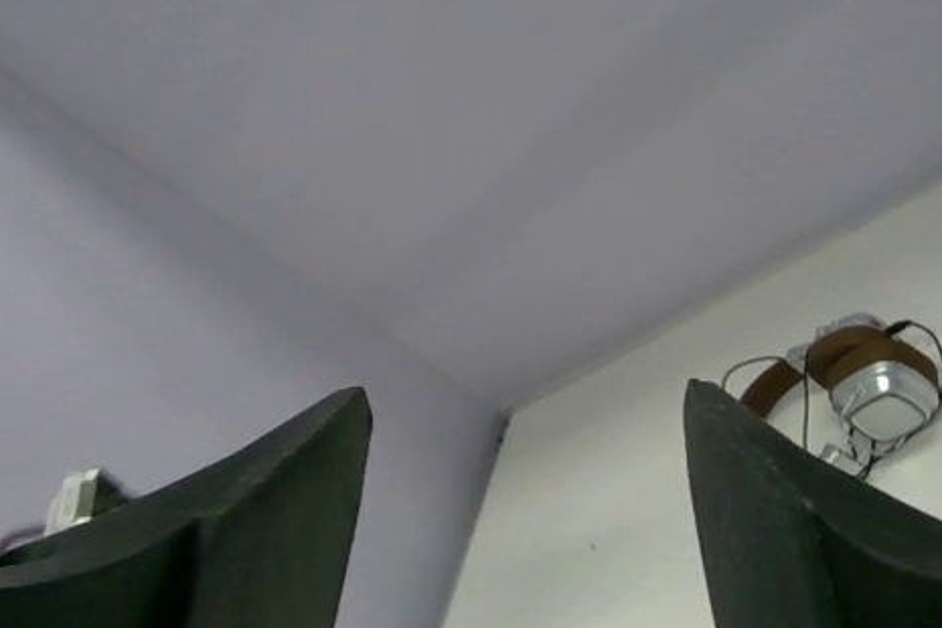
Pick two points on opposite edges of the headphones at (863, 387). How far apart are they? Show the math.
Physical size ~ 10.6 cm
Edge pixels: (808, 345), (919, 430)
Size in pixels = sqrt((919 - 808)**2 + (430 - 345)**2) = 140 px
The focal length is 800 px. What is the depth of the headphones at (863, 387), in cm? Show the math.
Depth = focal length * physical size / size in pixels = 800 * 10.6 / 140 = 60.6 cm
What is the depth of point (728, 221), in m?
0.882
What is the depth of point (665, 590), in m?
0.714
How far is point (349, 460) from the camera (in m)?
0.136
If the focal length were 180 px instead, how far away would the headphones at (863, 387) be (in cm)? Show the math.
Depth = focal length * physical size / size in pixels = 180 * 10.6 / 140 = 13.6 cm
